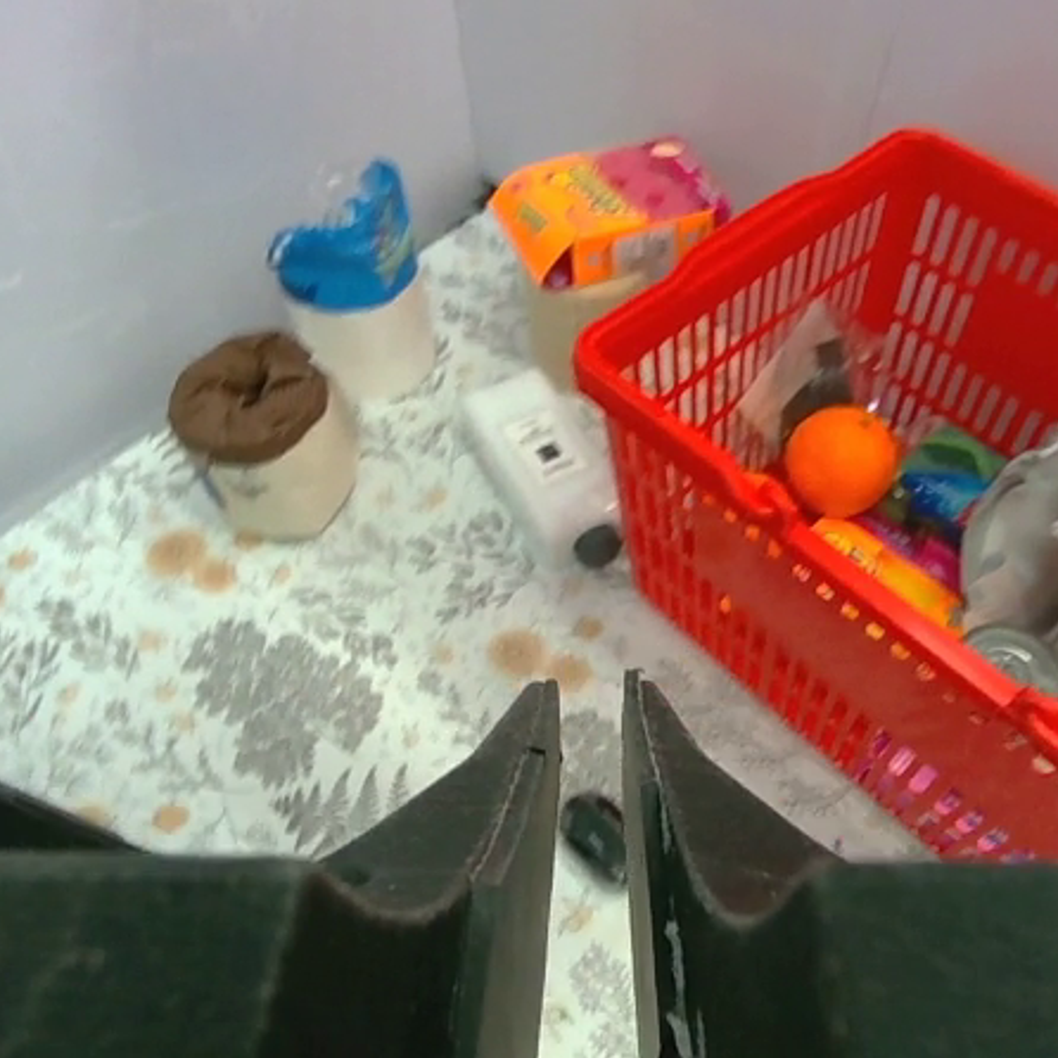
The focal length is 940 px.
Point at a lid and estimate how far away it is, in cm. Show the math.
Position in the image: (247, 397)
Edges: (186, 445), (308, 356)
Span in pixels = sqrt((308 - 186)**2 + (445 - 356)**2) = 151 px
True span ~ 10.6 cm
Depth = focal length * true span / span in pixels = 940 * 10.6 / 151 = 66.0 cm
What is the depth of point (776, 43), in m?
0.668
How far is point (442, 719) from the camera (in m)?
0.639
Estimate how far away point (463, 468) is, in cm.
76.2
